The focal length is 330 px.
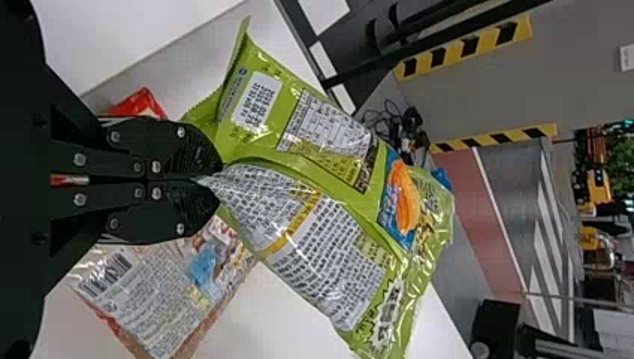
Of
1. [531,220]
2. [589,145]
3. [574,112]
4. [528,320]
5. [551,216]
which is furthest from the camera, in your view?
[589,145]

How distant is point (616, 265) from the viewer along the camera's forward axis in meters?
8.720

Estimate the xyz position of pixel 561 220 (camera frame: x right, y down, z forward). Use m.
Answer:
(5.365, 0.953, 7.218)

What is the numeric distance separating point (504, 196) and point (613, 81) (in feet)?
8.446

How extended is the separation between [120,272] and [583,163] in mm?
10179

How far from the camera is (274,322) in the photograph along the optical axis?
1.200ft

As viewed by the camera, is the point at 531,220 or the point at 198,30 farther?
the point at 531,220

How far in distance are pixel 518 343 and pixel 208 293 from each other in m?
2.999

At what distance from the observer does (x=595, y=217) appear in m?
8.354

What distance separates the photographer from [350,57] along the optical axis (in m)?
1.833

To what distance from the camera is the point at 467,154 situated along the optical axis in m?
3.221

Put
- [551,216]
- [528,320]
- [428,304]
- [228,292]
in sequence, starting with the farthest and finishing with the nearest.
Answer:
[551,216], [528,320], [428,304], [228,292]

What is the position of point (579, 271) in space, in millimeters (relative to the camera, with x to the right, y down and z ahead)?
(6405, 2326, 8012)

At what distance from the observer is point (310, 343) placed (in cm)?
40.3

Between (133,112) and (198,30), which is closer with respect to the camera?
(133,112)

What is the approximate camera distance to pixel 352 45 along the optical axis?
186.3cm

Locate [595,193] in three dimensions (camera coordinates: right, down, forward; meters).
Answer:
(6.890, 0.392, 8.101)

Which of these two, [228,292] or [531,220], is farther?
[531,220]

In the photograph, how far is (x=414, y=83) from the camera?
216.6 centimetres

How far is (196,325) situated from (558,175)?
881.5 cm

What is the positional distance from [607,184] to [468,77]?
858.8cm

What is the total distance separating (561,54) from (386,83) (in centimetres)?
92.8

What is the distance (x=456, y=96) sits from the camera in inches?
81.54
